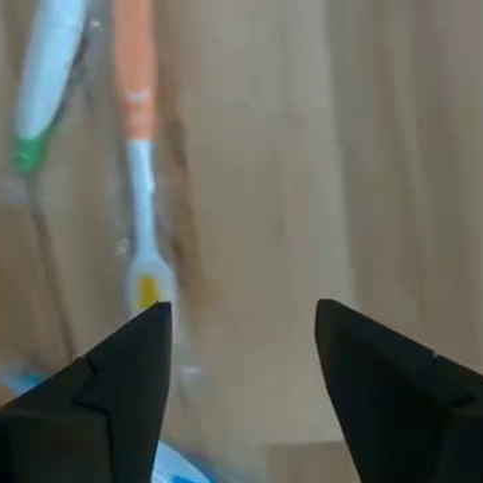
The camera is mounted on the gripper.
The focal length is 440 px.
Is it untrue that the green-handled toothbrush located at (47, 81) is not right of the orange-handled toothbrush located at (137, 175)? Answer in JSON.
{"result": "no"}
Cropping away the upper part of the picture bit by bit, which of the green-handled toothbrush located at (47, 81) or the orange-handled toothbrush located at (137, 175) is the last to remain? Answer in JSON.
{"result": "the orange-handled toothbrush"}
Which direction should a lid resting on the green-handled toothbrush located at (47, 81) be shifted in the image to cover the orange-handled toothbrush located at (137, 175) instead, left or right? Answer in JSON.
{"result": "right"}
